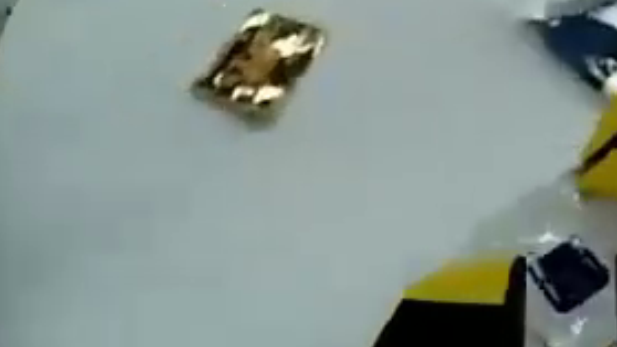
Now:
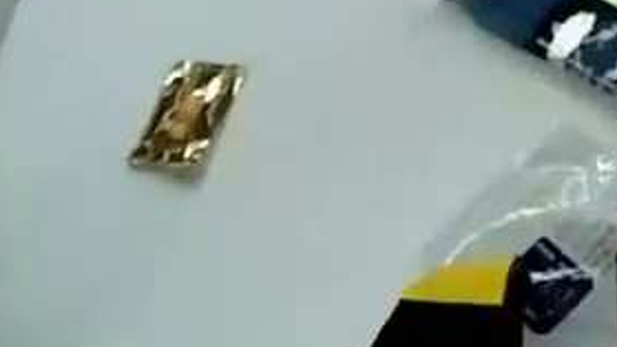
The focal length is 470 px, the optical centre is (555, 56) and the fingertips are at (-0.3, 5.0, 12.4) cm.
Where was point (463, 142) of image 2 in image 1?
[517, 149]
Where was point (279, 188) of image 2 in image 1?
[347, 151]
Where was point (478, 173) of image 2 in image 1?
[520, 181]
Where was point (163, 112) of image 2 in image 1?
[235, 54]
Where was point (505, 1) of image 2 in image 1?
[574, 35]
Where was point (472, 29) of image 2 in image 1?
[540, 53]
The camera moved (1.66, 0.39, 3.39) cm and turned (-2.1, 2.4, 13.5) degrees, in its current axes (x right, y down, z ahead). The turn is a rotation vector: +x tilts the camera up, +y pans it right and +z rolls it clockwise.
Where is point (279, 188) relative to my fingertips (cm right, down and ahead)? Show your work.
Match in image 1: (347, 151)
Lens distortion: too large to triangulate
Depth by eye ≈ 14.4 cm
Right of the camera ≈ -10.0 cm
Down from the camera ≈ 4.8 cm
From the fingertips = (right, down, depth) - fingertips = (-10.0, 4.8, 14.4) - (-0.3, 5.0, 12.4) = (-9.7, -0.2, 2.0) cm
Would the fingertips close on that exact spot? no
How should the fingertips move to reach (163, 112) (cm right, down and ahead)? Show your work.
Match in image 1: (235, 54)
Lens distortion: too large to triangulate
Depth by eye ≈ 16.9 cm
Right of the camera ≈ -19.3 cm
Down from the camera ≈ 2.8 cm
From the fingertips = (right, down, depth) - fingertips = (-19.3, 2.8, 16.9) - (-0.3, 5.0, 12.4) = (-19.0, -2.2, 4.5) cm
Would the fingertips close on that exact spot? no
